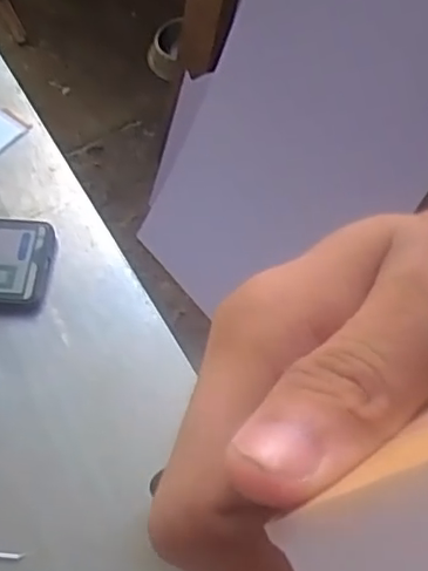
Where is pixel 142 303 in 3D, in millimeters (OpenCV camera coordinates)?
(-57, 15, 546)

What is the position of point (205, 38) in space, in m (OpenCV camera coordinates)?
(-0.017, -0.540, 1.552)

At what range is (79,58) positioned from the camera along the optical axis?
1866 mm

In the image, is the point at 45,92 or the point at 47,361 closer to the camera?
the point at 47,361

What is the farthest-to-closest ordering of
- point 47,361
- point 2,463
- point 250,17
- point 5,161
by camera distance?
point 250,17, point 5,161, point 47,361, point 2,463

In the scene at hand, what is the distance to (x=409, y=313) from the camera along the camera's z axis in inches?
4.75

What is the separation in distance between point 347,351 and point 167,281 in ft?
4.729

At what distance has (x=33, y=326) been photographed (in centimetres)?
53.9

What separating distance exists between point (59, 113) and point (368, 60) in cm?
83.1

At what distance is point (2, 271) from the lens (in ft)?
1.811

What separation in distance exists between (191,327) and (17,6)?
4.544 ft

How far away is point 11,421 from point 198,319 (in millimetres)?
950

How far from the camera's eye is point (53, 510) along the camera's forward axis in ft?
1.525

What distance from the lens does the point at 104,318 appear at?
54.5cm

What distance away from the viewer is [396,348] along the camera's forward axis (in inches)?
4.60

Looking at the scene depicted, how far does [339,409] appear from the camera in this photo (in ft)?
0.348

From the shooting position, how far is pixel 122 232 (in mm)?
1575

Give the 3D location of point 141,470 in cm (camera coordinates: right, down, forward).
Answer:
(-5.2, 13.4, 48.4)

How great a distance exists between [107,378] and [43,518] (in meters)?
0.113

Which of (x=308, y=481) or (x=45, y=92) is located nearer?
(x=308, y=481)

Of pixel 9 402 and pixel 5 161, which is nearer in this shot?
pixel 9 402

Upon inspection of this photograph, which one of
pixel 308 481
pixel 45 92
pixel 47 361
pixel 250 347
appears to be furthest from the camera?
pixel 45 92

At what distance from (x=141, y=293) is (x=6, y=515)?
19.1cm
